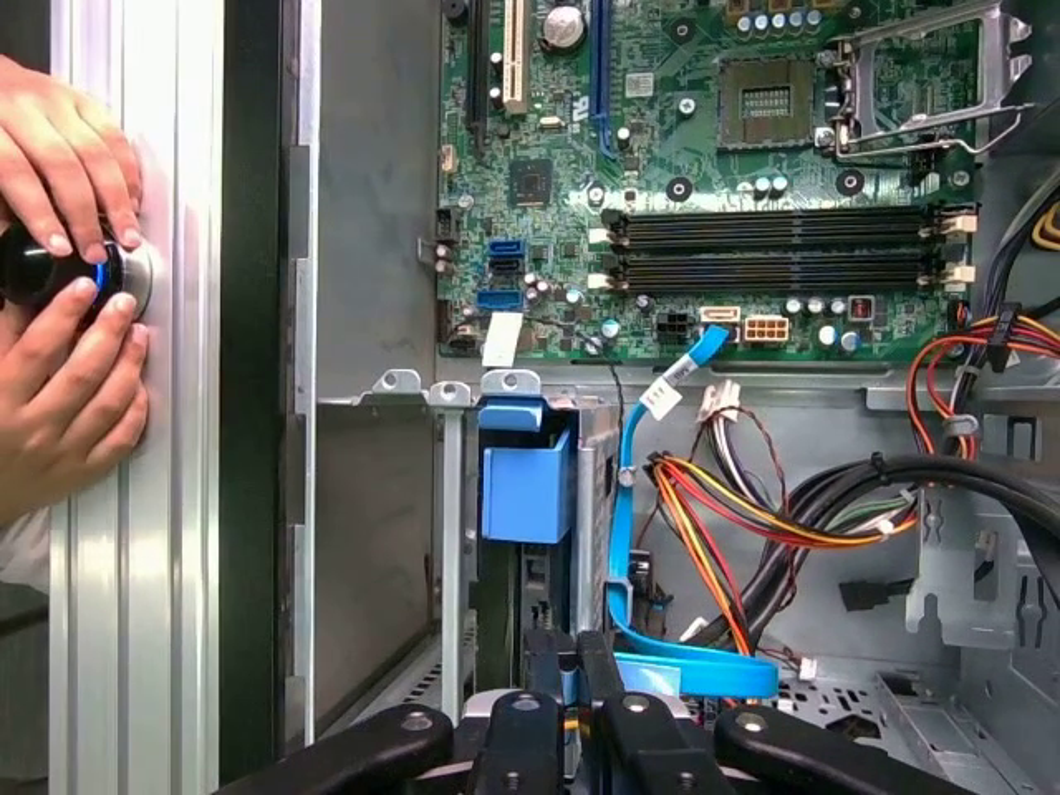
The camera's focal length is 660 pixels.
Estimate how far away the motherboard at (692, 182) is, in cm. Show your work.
Physical span: about 24.4 cm
Edges: (439, 182), (974, 182)
Span in pixels = 974 - 439 = 535 px
Depth = focal length * physical span / span in pixels = 660 * 24.4 / 535 = 30.1 cm
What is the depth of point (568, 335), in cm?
32.2
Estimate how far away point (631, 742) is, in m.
0.099
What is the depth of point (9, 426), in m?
0.352
